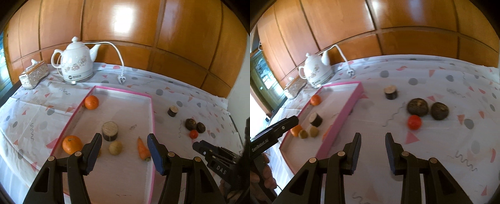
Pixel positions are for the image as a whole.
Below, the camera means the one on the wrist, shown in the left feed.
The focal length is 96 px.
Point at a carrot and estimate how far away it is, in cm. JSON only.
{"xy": [143, 148], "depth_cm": 17.7}
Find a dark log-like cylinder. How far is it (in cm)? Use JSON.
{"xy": [109, 131], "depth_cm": 18.7}
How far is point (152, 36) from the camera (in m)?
0.348
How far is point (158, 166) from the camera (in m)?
0.070
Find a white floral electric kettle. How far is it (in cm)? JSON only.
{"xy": [78, 62], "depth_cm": 30.6}
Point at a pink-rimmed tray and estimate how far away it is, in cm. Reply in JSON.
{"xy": [152, 113], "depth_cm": 23.8}
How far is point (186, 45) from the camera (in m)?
0.334
